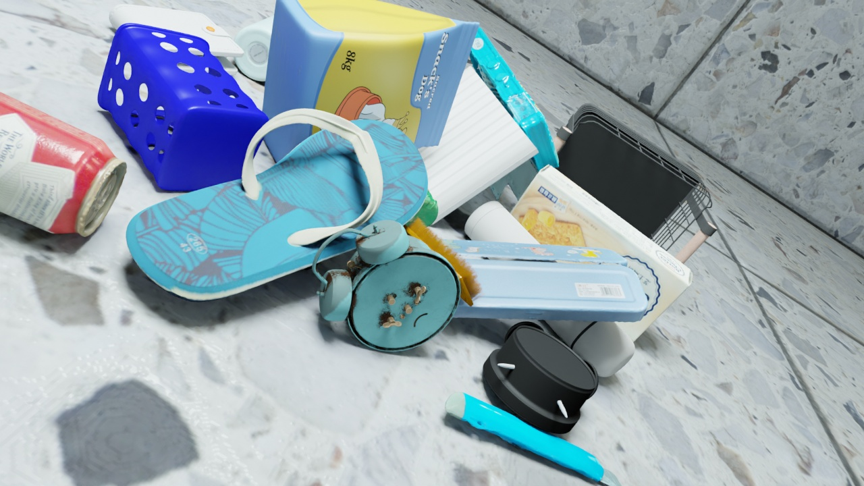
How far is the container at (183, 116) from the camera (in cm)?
51.4
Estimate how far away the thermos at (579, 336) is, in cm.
65.9
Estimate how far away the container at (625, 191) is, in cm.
86.7
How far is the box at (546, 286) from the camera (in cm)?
59.0
